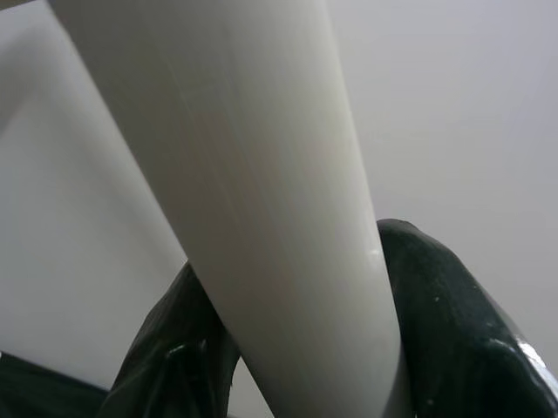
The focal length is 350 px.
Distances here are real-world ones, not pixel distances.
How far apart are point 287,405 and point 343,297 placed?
2.6 cm

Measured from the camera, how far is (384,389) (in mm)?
63

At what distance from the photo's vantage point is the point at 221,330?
0.064 m

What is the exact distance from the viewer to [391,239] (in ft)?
0.241

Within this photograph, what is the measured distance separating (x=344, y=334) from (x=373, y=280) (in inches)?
0.41

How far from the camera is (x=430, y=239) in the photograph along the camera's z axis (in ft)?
0.236

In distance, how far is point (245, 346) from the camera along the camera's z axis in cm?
6.4

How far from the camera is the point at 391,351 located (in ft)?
0.205

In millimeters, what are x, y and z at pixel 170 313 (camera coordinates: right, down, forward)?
(-19, 20, 63)

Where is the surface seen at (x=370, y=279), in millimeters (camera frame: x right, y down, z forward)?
(16, 13, 60)

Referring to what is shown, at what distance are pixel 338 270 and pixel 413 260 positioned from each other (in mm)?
19

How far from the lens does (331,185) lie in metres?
0.055

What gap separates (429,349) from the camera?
0.199 ft

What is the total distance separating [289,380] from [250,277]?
2.2 centimetres

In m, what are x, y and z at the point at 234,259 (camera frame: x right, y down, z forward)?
(-0.007, 0.009, 0.056)

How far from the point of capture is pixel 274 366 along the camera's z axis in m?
0.062
